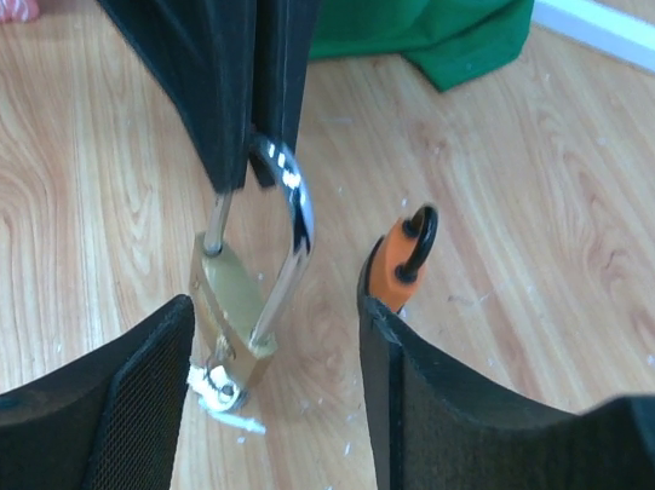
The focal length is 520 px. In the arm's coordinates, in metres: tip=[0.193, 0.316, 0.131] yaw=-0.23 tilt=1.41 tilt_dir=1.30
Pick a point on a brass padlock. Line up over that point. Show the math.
Brass padlock: at (237, 316)
Where the gripper would land: (256, 356)
Offset right in the image ≈ -0.007 m
Offset up in the image ≈ 0.014 m
Image right, in the arm's axes = (cos(yaw), sin(yaw)) = (cos(-0.23), sin(-0.23)) = (0.974, -0.228)
Image up, in the arm's axes = (-sin(yaw), cos(yaw)) = (0.228, 0.974)
Move = offset right × image right + offset up × image up = -0.007 × (0.974, -0.228) + 0.014 × (0.228, 0.974) = (-0.004, 0.015) m
New position = tip + move = (0.193, 0.316) + (-0.004, 0.015) = (0.189, 0.331) m
Distance to move = √((-0.004)² + 0.015²) = 0.016 m
Lined up already (within 0.02 m)? 0.016 < 0.02, so yes
